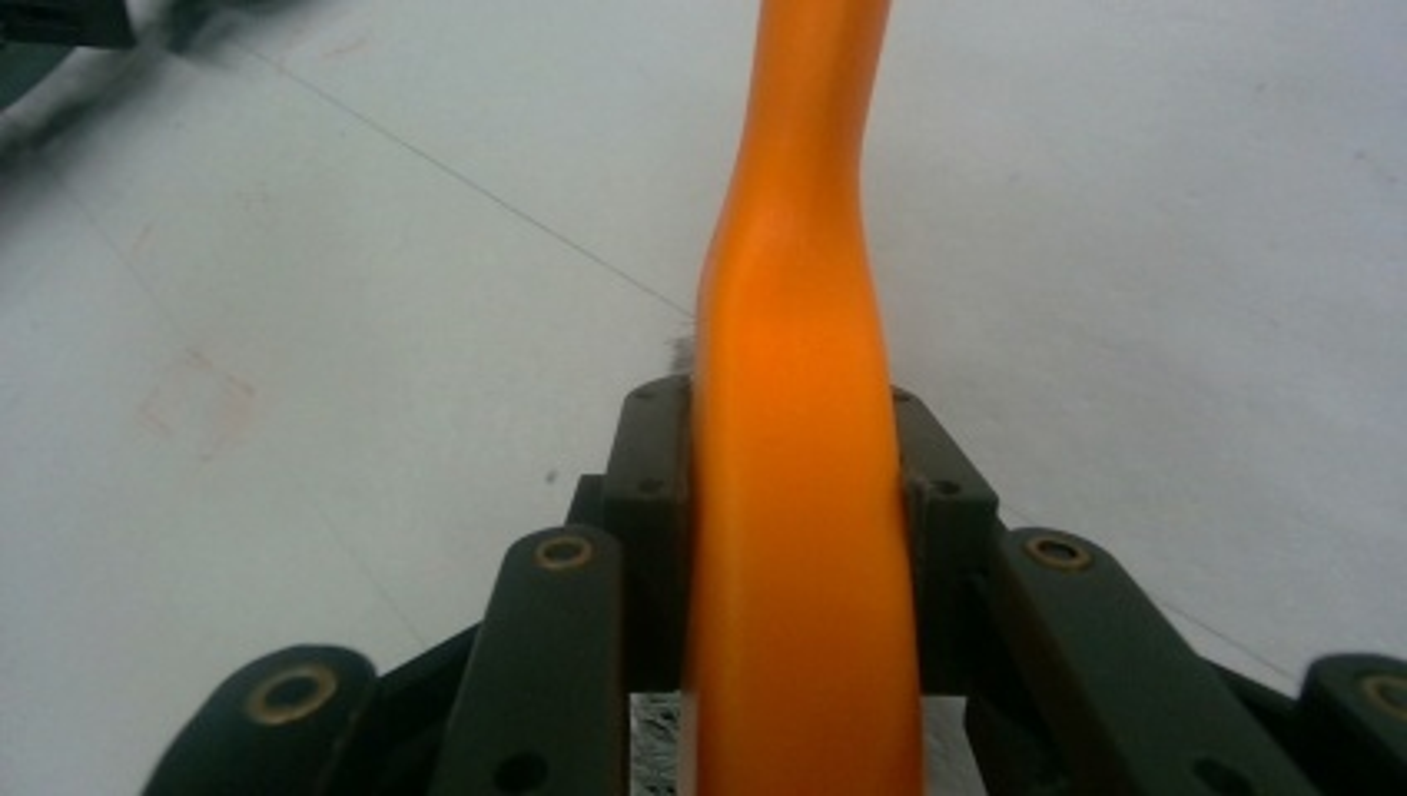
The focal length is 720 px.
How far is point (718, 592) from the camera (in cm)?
7.5
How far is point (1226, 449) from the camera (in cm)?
11.8
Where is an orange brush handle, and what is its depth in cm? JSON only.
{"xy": [804, 658], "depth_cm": 7.1}
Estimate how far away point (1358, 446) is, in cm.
11.3
